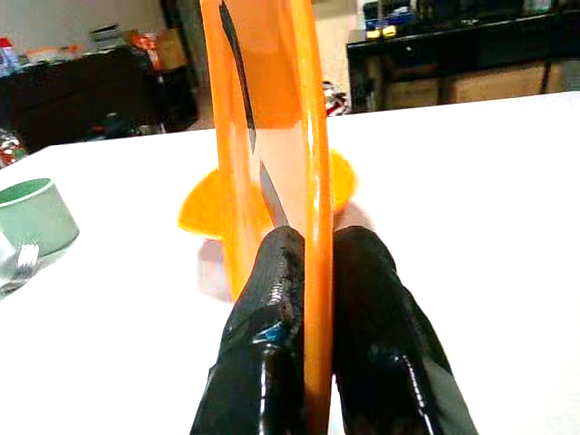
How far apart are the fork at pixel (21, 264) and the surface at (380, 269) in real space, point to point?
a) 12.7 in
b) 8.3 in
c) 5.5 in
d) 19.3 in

d

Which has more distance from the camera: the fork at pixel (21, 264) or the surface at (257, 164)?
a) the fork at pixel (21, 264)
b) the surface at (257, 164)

a

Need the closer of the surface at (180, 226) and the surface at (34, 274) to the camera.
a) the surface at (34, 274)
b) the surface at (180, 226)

b

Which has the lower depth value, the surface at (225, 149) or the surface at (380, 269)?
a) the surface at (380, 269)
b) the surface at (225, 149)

a

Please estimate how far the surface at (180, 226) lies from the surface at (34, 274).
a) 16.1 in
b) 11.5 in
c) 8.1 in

c

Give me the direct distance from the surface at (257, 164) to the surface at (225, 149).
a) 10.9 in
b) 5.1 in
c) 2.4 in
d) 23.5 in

c

